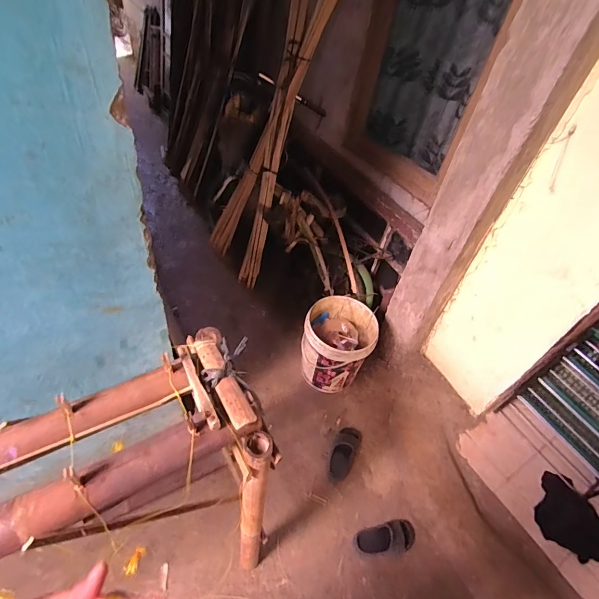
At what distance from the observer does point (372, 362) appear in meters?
1.934

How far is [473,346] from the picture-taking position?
1.638 meters

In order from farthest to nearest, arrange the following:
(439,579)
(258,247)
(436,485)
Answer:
(258,247)
(436,485)
(439,579)

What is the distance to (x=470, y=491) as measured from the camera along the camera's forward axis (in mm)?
1526

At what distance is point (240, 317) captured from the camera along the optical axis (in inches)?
80.40

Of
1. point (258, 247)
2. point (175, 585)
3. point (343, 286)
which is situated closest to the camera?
point (175, 585)

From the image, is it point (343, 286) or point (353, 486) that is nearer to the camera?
point (353, 486)

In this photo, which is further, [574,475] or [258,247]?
[258,247]

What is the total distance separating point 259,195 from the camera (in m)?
2.065

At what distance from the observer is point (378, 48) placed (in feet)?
5.421

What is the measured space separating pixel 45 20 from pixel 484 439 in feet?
6.449

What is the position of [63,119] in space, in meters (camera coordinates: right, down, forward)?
(-0.362, -0.277, 0.573)

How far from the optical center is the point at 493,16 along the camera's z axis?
131.2cm

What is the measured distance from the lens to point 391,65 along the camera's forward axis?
66.25 inches

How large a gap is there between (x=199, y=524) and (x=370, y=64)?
2034mm

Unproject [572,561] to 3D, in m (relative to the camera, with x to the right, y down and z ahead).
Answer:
(1.029, 0.989, 1.407)

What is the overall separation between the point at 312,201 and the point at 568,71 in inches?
44.80

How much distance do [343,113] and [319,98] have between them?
19.2 cm

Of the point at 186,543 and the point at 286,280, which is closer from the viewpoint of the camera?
the point at 186,543

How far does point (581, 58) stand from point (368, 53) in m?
1.003

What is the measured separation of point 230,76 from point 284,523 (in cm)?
237.7

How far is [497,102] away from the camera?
1.054m

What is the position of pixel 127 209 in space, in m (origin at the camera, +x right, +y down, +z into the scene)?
(-0.330, -0.173, 0.716)
